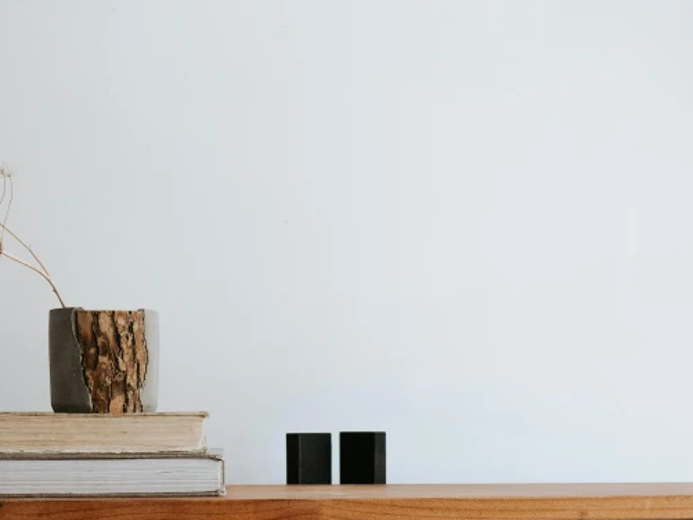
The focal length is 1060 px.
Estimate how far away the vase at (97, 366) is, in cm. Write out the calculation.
Opposite edges: (48, 360), (158, 360)
True size ≈ 9.7 cm
Size in pixels = 158 - 48 = 110 px
Depth = focal length * true size / size in pixels = 1060 * 9.7 / 110 = 93.5 cm
